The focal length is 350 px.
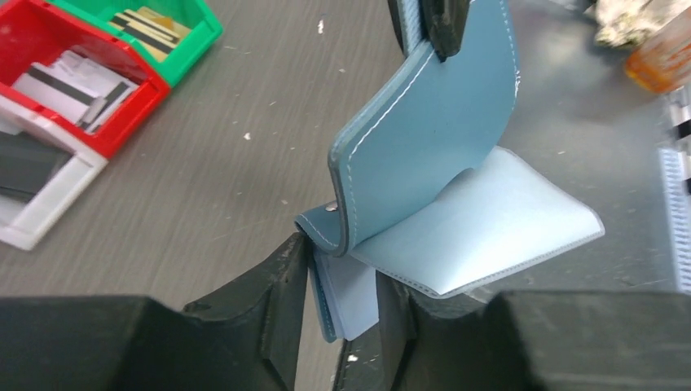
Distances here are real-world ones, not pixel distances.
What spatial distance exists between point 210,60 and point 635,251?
69.5 centimetres

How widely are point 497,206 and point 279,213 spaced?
14.18 inches

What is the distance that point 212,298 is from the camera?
0.253 ft

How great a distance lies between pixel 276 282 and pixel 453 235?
0.183 ft

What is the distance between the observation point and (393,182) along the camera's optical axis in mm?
106

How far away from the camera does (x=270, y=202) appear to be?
0.452 meters

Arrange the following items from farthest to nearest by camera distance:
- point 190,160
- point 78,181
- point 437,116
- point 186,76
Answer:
point 186,76, point 190,160, point 78,181, point 437,116

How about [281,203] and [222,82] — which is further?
[222,82]

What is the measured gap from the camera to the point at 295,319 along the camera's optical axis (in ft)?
0.326

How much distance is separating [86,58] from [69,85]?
55mm

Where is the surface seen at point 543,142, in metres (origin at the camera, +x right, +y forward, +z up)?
(0.322, 0.569, 0.089)

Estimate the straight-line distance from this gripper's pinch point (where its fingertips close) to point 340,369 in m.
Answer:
0.305

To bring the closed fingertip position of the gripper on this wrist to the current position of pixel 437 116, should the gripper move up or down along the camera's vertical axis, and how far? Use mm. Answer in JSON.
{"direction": "up", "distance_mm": 43}

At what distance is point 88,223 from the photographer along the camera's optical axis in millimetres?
403

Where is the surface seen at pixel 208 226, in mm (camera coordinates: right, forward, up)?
(-166, 427, -35)

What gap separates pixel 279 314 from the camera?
0.082 m

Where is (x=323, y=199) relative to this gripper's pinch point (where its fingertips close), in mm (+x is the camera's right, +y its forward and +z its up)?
(-27, 317, 15)

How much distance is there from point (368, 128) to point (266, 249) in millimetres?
365

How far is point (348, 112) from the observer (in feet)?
1.713

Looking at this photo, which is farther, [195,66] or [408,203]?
[195,66]

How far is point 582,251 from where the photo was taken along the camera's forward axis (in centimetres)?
50.8

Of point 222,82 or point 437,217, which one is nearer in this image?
point 437,217

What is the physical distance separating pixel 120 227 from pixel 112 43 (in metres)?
0.213

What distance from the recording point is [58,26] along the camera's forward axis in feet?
1.388

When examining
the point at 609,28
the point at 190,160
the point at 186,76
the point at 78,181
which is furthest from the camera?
the point at 609,28

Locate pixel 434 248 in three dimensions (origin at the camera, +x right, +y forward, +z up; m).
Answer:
(0.027, 0.107, -0.015)

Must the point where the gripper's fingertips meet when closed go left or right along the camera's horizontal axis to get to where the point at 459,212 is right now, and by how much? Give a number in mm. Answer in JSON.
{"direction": "right", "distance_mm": 41}
